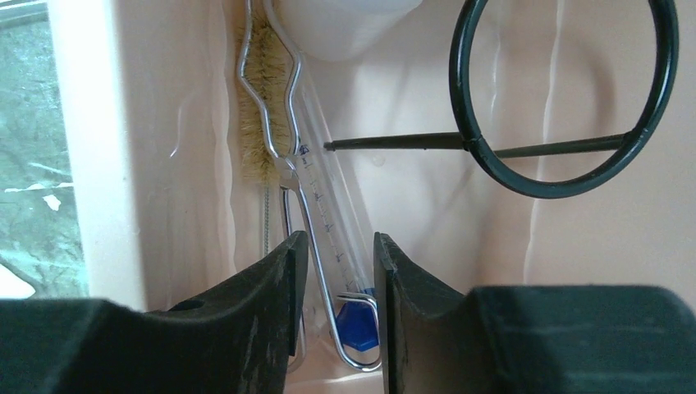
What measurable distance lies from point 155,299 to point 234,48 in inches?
5.23

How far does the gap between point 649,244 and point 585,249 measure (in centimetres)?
3.4

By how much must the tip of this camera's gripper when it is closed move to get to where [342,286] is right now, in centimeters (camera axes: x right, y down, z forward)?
(-0.2, 3.9, 7.7)

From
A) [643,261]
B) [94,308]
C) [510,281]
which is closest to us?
[94,308]

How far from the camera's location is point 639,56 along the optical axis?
0.527 ft

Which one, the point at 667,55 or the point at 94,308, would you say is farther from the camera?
the point at 667,55

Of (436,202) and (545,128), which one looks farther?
(436,202)

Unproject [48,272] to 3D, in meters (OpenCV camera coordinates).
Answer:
(-0.175, 0.044, 0.200)

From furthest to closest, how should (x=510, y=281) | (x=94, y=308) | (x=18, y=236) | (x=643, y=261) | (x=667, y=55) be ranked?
(x=510, y=281)
(x=18, y=236)
(x=643, y=261)
(x=667, y=55)
(x=94, y=308)

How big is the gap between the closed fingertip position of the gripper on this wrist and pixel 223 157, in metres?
0.080

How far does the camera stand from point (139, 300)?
75 mm

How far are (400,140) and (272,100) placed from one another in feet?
0.258

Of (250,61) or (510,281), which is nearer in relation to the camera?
(250,61)

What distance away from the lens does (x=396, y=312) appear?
0.213 ft

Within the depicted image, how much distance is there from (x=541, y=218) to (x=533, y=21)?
0.394 feet

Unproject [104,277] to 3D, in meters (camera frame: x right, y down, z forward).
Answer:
(-0.051, 0.017, 0.072)

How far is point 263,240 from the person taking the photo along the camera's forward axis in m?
0.212

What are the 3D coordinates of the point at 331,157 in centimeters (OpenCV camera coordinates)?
(-1.4, -2.3, 22.0)

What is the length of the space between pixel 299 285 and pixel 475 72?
7.23 inches

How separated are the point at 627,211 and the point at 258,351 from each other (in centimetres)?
17.9

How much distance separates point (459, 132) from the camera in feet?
0.346

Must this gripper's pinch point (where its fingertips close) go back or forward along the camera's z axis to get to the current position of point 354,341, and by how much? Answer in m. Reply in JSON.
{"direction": "forward", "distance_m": 0.053}

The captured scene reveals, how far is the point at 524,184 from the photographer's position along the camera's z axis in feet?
0.363

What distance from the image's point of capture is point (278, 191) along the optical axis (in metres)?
0.205

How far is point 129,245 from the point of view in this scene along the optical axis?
0.237 ft

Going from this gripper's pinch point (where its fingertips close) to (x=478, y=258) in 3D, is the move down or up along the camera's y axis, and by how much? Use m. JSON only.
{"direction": "down", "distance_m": 0.027}

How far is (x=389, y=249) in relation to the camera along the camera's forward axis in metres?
0.117
